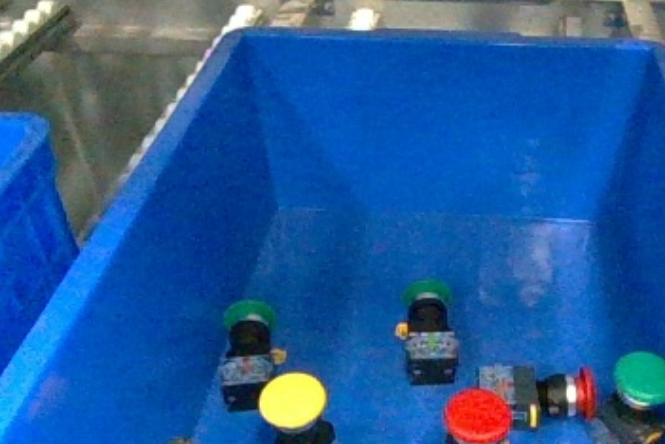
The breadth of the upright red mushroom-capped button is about 40 millimetres.
